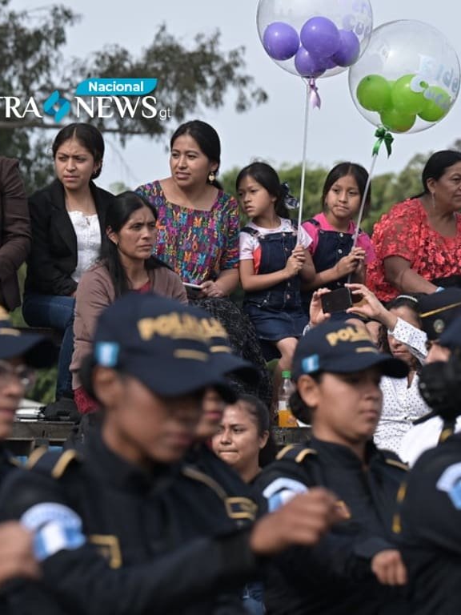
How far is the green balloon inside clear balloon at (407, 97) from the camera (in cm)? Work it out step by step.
Edge pixels: (410, 74), (410, 115)
True span ≈ 30.3 cm
Span in pixels = 115 - 74 = 41 px
Focal length ≈ 1530 px
Depth = focal length × true span / span in pixels = 1530 × 30.3 / 41 = 1130.7 cm
